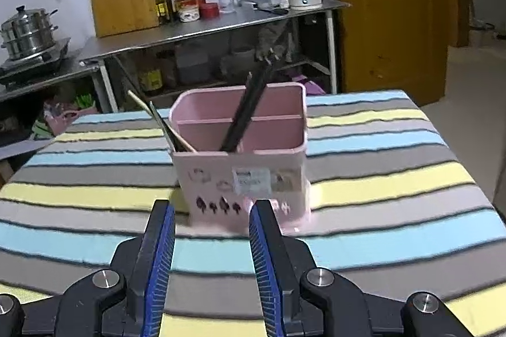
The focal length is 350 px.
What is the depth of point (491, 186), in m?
1.207
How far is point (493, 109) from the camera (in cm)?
171.8
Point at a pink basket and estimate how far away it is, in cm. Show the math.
Position in the image: (219, 184)
Opposite edges: (174, 163), (306, 155)
Apparent span = √((306 - 174)² + (163 - 155)²) = 132 px
Physical span ≈ 13.9 cm
Distance from the camera = focal length × physical span / apparent span = 350 × 13.9 / 132 = 36.9 cm
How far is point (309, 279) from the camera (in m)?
0.076
